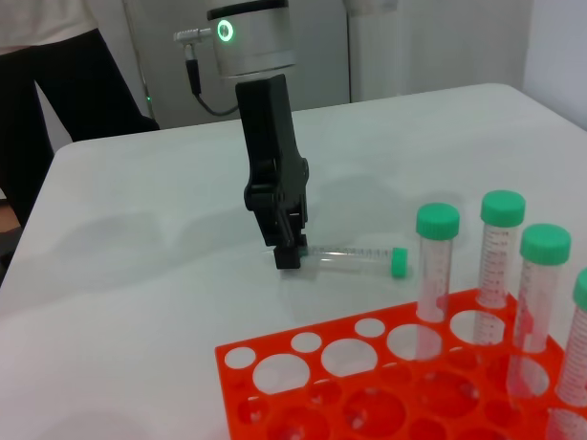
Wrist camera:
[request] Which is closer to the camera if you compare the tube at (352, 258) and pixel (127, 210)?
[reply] the tube at (352, 258)
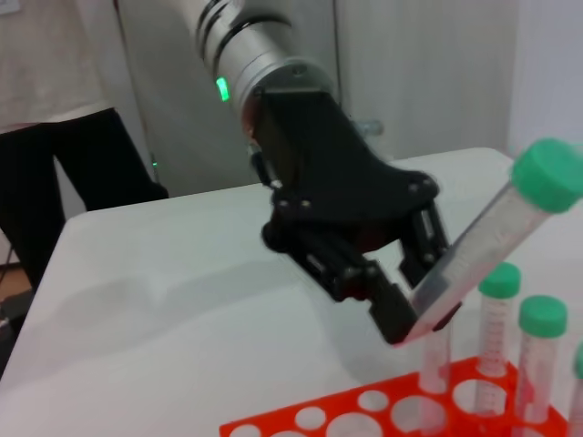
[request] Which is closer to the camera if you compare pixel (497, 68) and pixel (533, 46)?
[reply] pixel (533, 46)
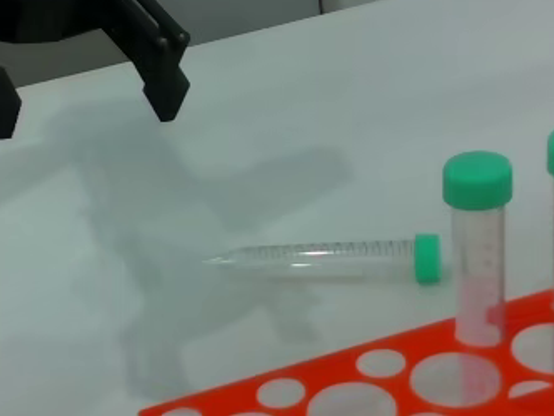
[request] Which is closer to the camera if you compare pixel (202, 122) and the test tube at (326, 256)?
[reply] the test tube at (326, 256)
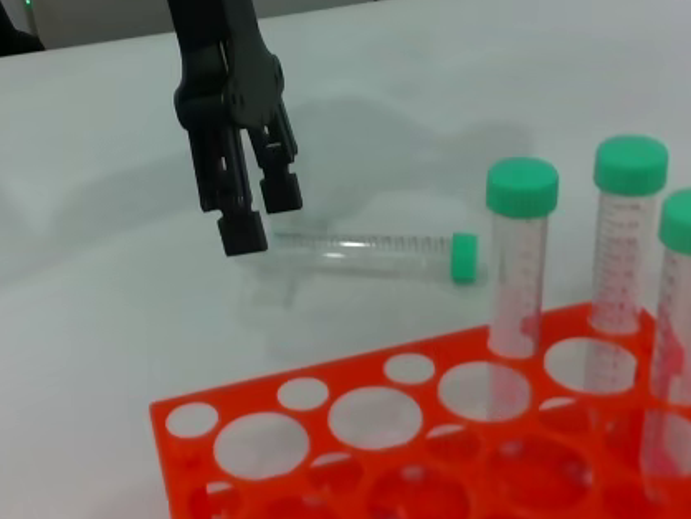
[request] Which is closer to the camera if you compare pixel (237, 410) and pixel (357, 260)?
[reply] pixel (237, 410)
